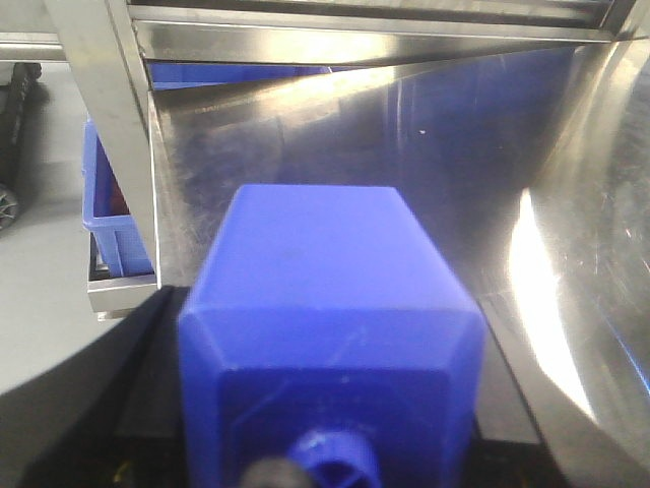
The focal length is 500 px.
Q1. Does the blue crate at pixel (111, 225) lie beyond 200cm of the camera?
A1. no

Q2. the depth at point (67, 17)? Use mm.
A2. It's 414mm away.

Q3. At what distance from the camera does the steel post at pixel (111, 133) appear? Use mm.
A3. 511mm.

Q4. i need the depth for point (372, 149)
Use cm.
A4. Depth: 46.9cm.

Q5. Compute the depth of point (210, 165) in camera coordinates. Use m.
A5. Roughly 0.445m.

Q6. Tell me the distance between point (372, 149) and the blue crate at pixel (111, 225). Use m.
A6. ~0.554m

